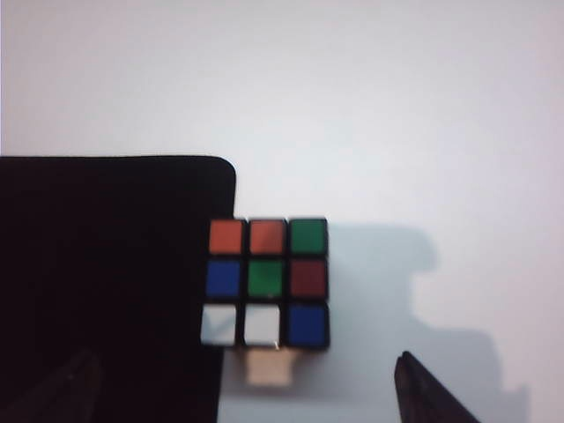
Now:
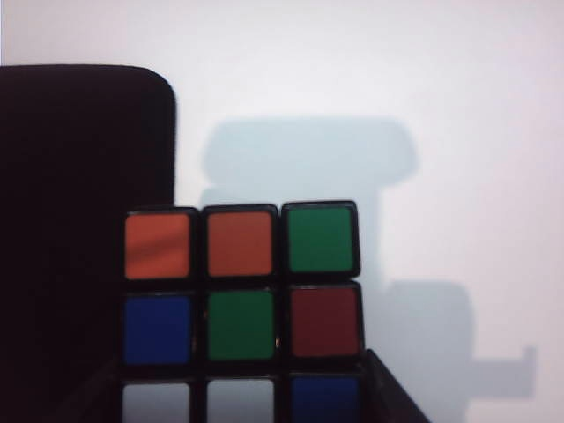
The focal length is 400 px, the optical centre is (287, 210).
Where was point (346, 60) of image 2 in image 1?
[342, 148]
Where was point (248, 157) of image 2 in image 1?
[277, 208]
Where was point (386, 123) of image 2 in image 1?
[368, 187]
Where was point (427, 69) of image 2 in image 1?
[395, 153]
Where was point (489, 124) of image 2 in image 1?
[438, 187]
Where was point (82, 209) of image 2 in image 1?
[171, 241]
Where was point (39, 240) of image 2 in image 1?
[143, 260]
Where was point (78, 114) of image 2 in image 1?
[173, 182]
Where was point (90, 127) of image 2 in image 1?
[180, 190]
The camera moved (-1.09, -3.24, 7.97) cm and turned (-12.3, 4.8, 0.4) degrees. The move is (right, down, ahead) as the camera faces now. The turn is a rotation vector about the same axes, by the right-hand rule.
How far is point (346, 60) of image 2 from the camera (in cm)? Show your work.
Match in image 1: (342, 148)
Lens distortion: small
Corrected for the turn = (342, 148) rotated by (12.3, -4.8, -0.4) degrees = (310, 56)
Parallax in x = 310 - 346 = -36 px
Pixels from centre = 310 - 287 = 23 px
Depth = (focal length * move right - pixels from centre * move ahead) / parallax = (400 * (-1.09) - 23 * 7.97) / (-36) = (-436 - 183.31) / (-36) = -619.31 / (-36) = 17.2 cm
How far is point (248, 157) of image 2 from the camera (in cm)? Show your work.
Match in image 1: (277, 208)
Lens distortion: small
Corrected for the turn = (277, 208) rotated by (12.3, -4.8, -0.4) degrees = (242, 121)
Parallax in y = 121 - 157 = -36 px
Pixels from centre = 121 - 210 = -89 px
Depth = (focal length * move down - pixels from centre * move ahead) / parallax = (400 * (-3.24) - (-89) * 7.97) / (-36) = (-1296 - (-709.33)) / (-36) = -586.67 / (-36) = 16.3 cm
